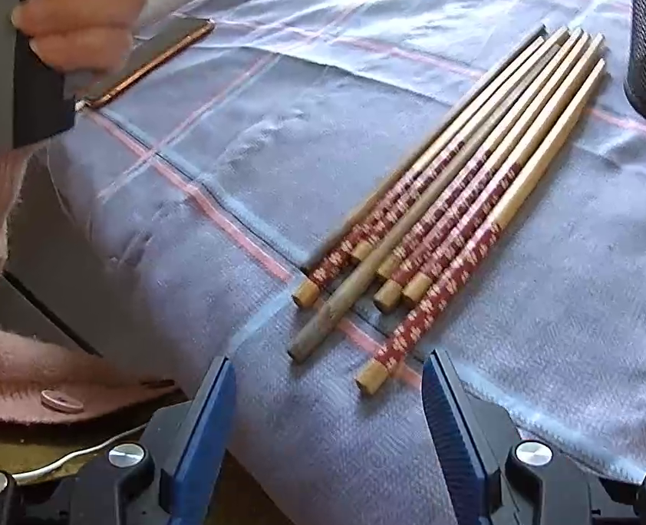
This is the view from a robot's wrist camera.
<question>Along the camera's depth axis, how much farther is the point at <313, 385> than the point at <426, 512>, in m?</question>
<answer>0.038</answer>
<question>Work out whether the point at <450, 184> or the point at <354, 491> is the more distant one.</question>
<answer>point at <450, 184></answer>
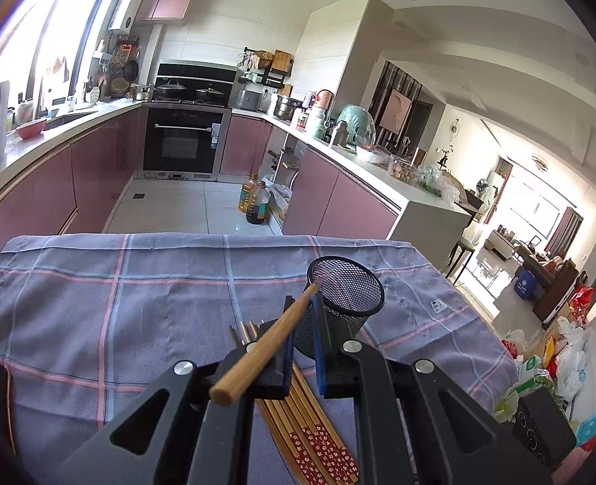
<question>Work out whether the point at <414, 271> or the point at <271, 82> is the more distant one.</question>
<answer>point at <271, 82></answer>
